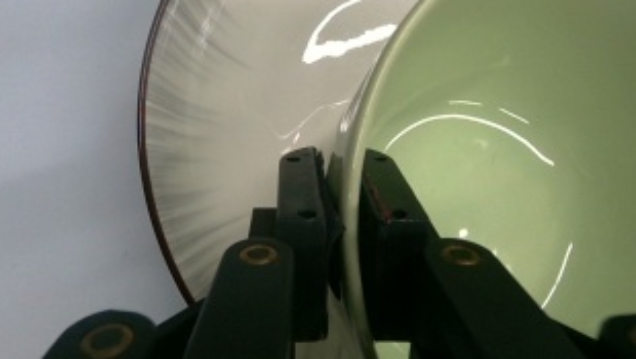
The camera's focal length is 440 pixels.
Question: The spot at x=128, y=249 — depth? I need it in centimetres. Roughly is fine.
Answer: It's roughly 13 centimetres from the lens.

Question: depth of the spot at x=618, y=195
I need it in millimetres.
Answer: The camera is 152 millimetres from the spot at x=618, y=195.

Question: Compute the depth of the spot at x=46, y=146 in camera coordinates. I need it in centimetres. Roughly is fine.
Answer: 12 centimetres from the camera.

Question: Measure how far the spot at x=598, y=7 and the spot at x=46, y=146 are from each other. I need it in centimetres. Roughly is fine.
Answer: About 15 centimetres apart.

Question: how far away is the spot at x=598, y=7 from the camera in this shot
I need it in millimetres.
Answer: Looks like 109 millimetres.

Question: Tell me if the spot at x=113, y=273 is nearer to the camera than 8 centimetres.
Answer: no

